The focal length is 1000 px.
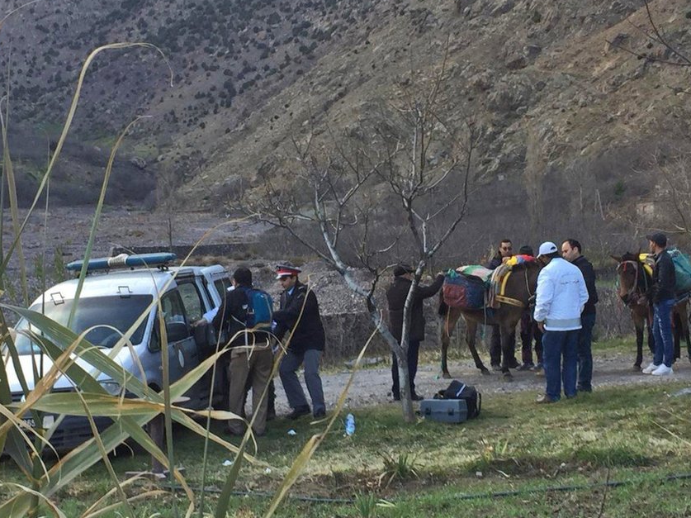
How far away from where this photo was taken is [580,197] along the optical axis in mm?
45210

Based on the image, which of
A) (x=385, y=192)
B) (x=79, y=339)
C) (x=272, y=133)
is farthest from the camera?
(x=272, y=133)

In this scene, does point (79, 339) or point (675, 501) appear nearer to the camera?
point (79, 339)

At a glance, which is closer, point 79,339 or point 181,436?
point 79,339

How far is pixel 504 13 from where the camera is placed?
218ft

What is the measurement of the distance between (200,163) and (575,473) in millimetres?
71688

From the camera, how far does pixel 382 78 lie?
6677 cm

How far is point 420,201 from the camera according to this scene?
130 feet

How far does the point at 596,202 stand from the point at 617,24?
16040mm

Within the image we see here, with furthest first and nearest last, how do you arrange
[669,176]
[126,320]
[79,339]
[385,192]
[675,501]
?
[385,192]
[669,176]
[126,320]
[675,501]
[79,339]

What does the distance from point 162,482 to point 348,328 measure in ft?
53.1

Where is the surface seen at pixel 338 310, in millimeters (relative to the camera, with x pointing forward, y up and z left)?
(29327, -1498, 193)

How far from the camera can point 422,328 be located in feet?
38.4

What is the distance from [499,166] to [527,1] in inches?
702

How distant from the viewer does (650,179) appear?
150 ft

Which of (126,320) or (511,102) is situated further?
(511,102)

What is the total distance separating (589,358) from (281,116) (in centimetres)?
6498

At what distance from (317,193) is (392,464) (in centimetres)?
396

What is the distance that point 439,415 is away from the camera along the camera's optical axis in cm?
1028

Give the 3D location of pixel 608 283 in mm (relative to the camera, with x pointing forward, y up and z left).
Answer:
(32600, -808, -8567)

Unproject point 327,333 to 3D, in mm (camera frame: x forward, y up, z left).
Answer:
(23033, -1707, 417)

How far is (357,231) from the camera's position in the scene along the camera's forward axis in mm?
38148

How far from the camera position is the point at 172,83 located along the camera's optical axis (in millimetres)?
1880
